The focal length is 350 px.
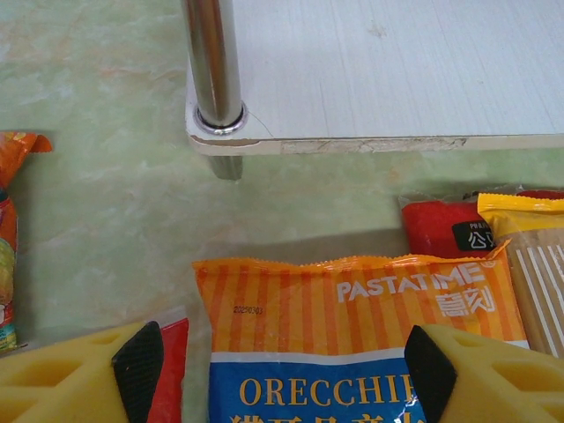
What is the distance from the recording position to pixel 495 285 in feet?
0.592

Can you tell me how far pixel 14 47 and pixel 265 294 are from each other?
0.991ft

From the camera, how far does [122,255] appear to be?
9.09 inches

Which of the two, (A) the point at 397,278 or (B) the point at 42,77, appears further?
(B) the point at 42,77

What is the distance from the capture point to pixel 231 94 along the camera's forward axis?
18.0cm

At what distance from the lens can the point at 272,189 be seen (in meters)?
0.259

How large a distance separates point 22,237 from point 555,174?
0.410 m

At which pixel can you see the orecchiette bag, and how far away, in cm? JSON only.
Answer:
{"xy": [352, 308], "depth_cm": 19.0}

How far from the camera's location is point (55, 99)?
275 mm

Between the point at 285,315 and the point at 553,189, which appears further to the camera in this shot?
the point at 553,189

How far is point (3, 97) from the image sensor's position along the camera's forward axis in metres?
0.271

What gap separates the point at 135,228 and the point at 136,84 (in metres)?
0.129

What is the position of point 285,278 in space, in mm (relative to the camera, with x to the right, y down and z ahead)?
(2, 40, 206)

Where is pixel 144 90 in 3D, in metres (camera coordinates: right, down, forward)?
(-0.114, -0.100, 0.285)

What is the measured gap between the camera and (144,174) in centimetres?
25.5

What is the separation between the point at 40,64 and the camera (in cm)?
28.7

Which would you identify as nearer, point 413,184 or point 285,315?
point 285,315

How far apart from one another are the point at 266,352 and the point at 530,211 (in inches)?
7.33
